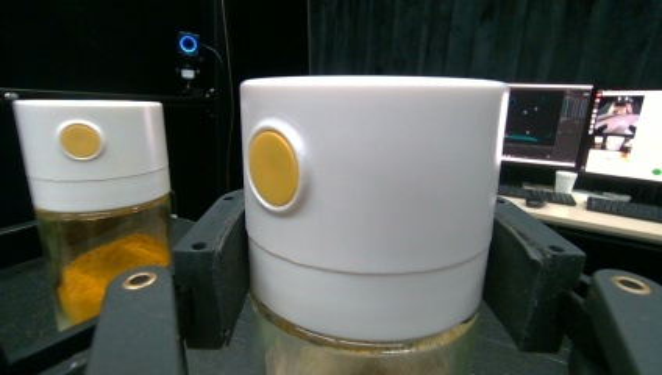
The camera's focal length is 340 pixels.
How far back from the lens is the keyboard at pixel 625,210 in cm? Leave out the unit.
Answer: 123.3
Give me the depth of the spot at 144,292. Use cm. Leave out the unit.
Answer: 6.2
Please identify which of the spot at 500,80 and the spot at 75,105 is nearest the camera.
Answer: spot at 75,105
